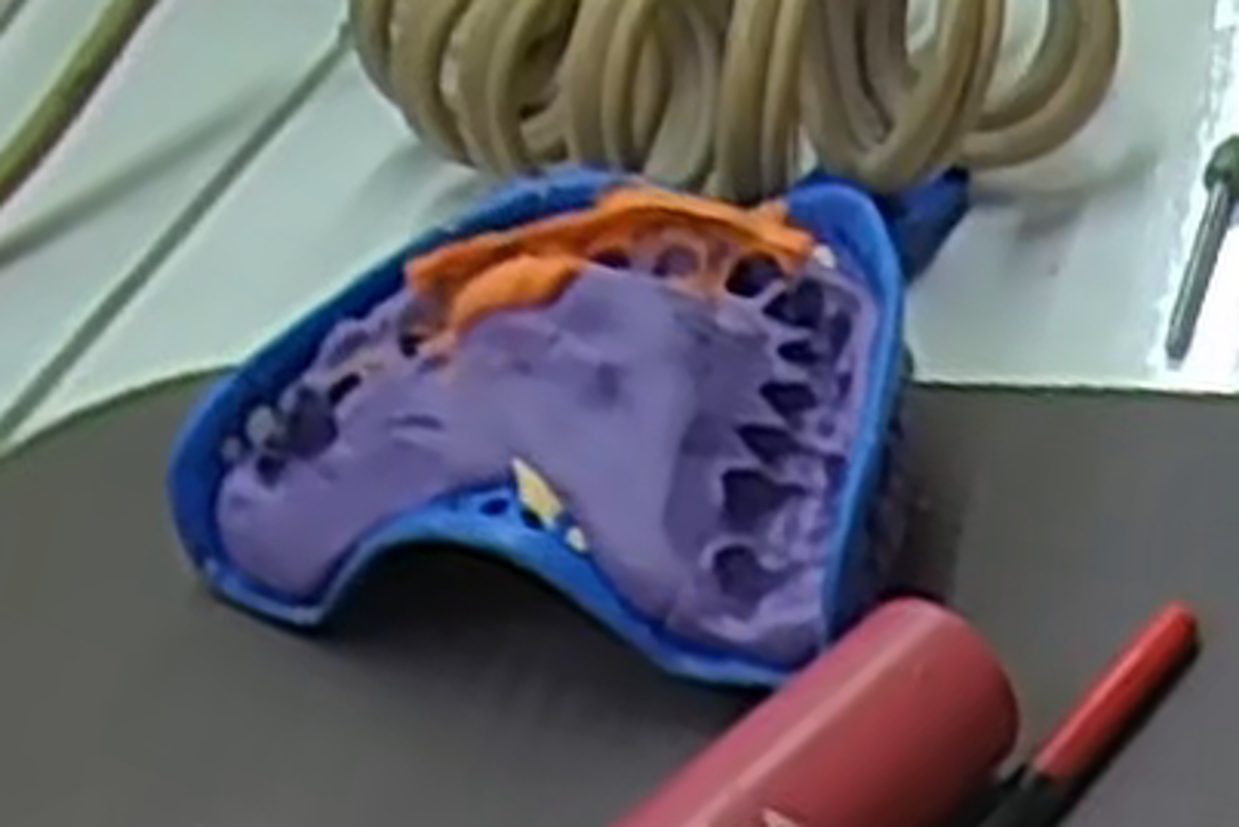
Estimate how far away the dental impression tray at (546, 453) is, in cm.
24.2
